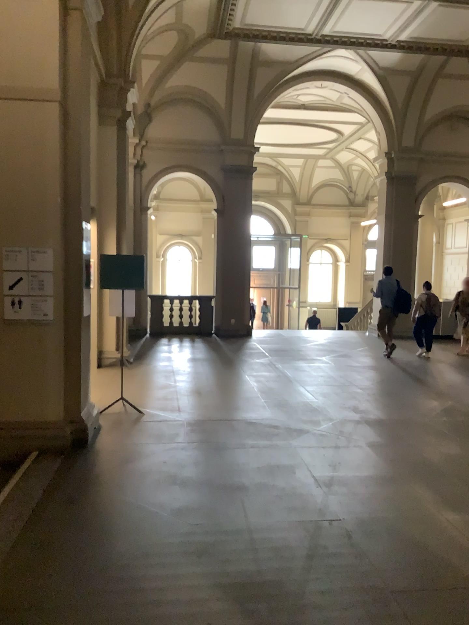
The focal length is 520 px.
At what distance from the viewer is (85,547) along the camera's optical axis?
3.08 meters

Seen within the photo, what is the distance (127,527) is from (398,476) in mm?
2237

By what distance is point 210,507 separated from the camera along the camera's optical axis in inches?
142

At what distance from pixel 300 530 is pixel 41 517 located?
5.55ft

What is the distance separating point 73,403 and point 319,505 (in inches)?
97.8

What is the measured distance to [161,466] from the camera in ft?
14.3

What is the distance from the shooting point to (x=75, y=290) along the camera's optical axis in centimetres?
484

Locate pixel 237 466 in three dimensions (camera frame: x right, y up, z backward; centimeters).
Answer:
(3, -135, -438)

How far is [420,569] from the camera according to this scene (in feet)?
9.66

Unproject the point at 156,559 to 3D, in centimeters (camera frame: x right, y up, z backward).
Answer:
(-44, -143, -295)

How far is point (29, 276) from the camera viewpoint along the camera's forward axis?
4.68 meters

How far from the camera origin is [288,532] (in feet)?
10.8

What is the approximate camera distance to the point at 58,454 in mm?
4578

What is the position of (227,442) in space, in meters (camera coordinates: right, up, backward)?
(-0.06, -1.30, -4.99)

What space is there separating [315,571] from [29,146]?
404 centimetres

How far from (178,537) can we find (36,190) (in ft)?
10.3

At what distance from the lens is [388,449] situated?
4883 mm
